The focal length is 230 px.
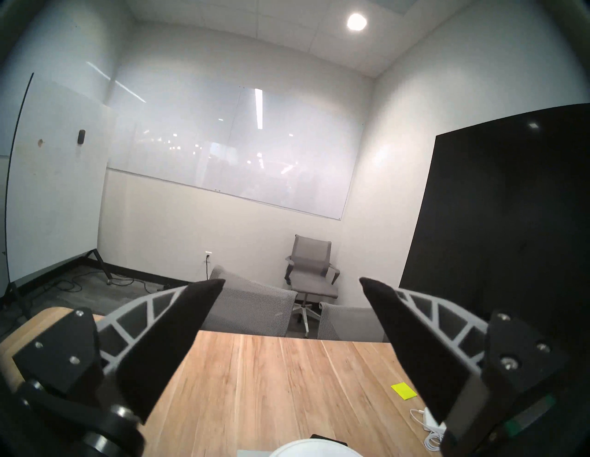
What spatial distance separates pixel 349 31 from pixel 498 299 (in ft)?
8.19

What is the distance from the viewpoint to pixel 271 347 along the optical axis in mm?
863

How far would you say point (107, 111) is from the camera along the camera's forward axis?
6.109ft

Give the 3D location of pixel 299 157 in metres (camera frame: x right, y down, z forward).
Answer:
(0.096, -0.769, 2.605)

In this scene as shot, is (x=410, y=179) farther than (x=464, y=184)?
Yes

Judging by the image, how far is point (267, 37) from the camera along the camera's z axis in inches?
90.96

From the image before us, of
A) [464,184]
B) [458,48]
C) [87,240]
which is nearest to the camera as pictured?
[464,184]

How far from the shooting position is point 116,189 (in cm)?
232.8

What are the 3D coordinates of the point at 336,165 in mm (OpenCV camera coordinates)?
(538, -696, 2681)

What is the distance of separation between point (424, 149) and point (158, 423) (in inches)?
77.36

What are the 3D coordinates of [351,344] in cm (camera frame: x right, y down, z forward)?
(27.8, 56.6, 99.8)

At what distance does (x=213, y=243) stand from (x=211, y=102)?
1.60 metres

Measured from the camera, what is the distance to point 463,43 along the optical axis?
118.3 cm

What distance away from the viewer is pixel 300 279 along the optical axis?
239.4 centimetres

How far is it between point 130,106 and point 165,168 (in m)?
0.85

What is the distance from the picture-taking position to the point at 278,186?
2.61m

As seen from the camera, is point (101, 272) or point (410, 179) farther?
point (101, 272)

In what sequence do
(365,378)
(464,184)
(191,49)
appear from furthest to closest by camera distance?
1. (191,49)
2. (464,184)
3. (365,378)

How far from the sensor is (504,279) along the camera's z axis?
0.70 meters

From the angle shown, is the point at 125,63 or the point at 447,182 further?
the point at 125,63

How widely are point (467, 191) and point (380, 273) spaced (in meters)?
0.98

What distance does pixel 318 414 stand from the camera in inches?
22.94

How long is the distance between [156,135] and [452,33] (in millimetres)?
2940
